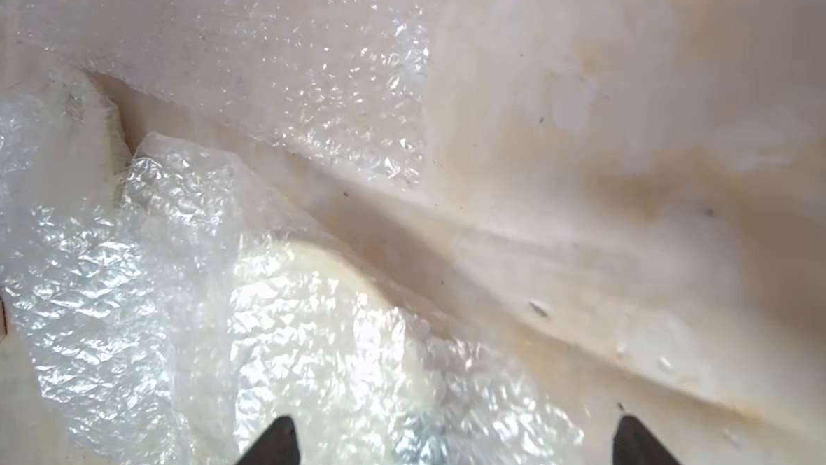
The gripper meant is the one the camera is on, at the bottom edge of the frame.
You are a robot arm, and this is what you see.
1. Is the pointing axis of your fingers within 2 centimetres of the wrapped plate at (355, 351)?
Nope
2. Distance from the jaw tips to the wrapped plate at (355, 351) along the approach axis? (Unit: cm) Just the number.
5
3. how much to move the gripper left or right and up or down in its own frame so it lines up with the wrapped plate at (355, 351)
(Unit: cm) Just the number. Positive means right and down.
-3, 3
